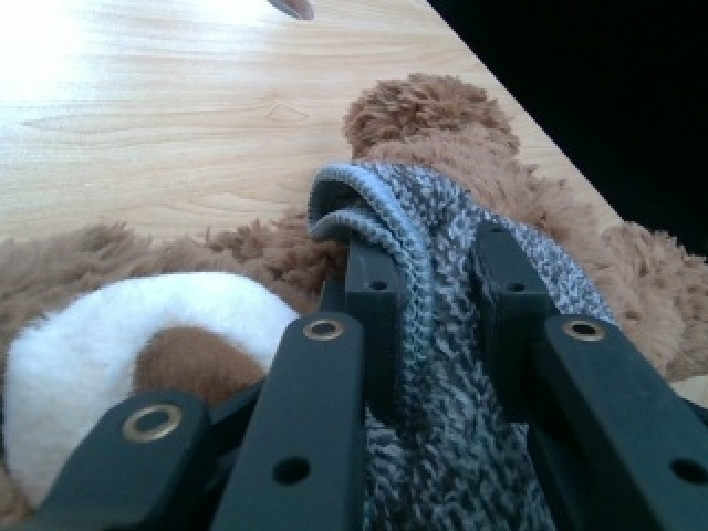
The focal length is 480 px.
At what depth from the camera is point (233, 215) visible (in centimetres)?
24.4

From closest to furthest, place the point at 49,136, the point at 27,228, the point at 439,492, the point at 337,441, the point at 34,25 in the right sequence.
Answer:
the point at 337,441, the point at 439,492, the point at 27,228, the point at 49,136, the point at 34,25

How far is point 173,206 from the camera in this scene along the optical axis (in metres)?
0.230

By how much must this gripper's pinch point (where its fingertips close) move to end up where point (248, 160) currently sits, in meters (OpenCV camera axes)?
(-0.072, -0.054, 0.165)

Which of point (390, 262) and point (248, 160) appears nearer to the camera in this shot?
point (390, 262)

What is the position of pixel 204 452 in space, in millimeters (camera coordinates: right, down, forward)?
(-19, 24, 64)

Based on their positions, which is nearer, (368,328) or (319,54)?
(368,328)

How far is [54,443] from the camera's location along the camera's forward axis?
0.107 metres

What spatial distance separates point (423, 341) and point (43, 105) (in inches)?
8.82

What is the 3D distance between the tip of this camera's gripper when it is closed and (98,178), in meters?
0.172

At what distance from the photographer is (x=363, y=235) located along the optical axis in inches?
4.06

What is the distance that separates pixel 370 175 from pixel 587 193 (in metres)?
0.458

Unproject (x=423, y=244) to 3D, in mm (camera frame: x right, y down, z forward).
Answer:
(15, -4, 100)

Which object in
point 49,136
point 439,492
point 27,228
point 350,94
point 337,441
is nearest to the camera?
point 337,441

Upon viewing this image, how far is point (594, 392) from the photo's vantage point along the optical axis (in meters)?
0.061

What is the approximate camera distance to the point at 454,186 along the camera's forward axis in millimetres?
118

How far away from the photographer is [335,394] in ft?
0.208

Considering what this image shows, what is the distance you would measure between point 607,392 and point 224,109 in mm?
274

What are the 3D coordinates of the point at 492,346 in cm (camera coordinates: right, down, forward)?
(2.5, 1.5, 8.5)

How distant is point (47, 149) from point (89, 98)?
42 millimetres

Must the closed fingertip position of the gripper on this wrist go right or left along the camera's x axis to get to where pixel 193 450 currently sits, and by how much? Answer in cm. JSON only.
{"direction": "left", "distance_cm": 3.3}

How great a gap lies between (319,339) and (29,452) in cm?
7.7

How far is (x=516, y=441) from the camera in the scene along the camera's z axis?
8.5 centimetres

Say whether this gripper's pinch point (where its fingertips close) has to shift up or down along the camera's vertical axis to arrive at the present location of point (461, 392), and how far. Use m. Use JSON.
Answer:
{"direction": "down", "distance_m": 0.028}

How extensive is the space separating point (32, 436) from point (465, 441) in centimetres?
9.2

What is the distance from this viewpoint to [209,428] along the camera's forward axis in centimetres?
6.6

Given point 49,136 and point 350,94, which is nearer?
point 49,136
